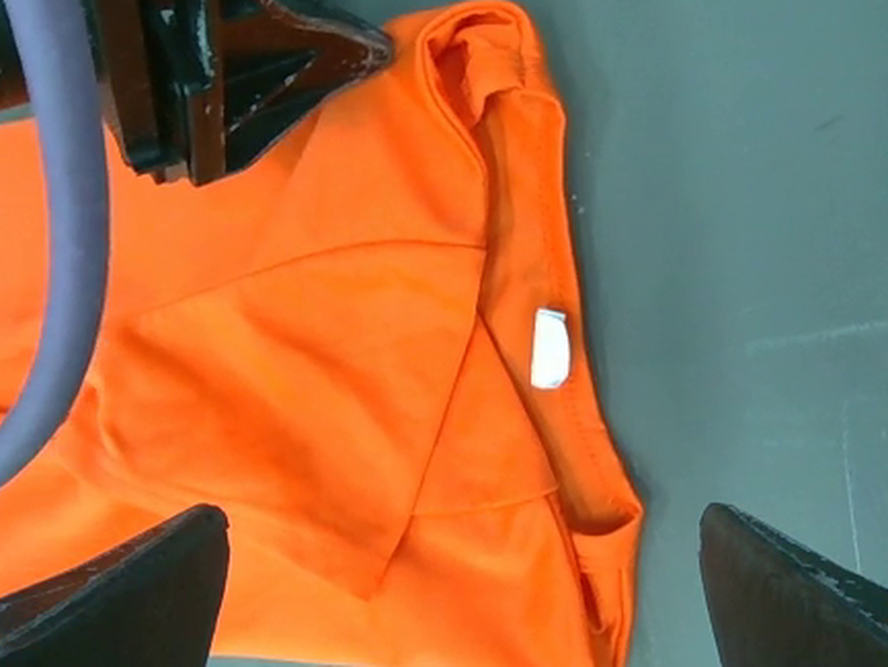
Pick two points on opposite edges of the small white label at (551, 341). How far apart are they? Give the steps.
Real size: about 2.7 cm
Opposite edges: (551, 310), (551, 388)
Size in the image = 388 - 310 = 78 px
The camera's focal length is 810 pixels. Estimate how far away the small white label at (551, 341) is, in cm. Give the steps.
Distance from the camera = focal length * real size / size in the image = 810 * 2.7 / 78 = 28.0 cm
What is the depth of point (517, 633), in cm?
28.7
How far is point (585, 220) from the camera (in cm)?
28.2
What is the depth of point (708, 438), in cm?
27.7
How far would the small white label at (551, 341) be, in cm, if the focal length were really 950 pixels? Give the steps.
Distance from the camera = focal length * real size / size in the image = 950 * 2.7 / 78 = 32.9 cm
